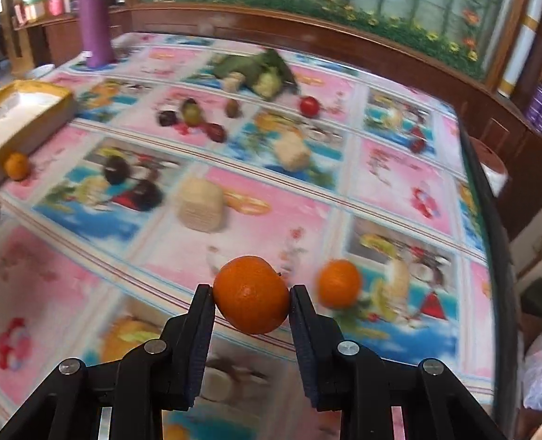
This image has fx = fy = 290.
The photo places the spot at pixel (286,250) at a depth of 23 cm.
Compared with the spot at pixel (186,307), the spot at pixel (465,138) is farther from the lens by 23 cm.
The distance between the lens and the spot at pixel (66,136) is 29 cm.
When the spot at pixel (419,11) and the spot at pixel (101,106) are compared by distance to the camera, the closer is the spot at pixel (101,106).
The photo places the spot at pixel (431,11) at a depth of 86 cm.
